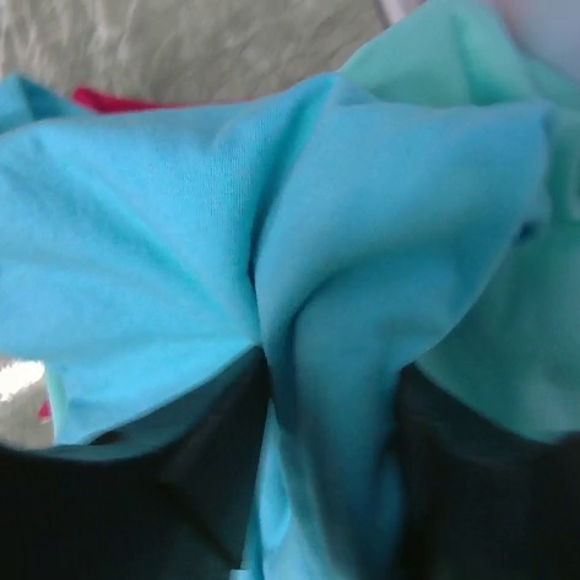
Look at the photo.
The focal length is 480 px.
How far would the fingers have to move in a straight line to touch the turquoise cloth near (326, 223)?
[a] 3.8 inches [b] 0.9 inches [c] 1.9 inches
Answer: [c]
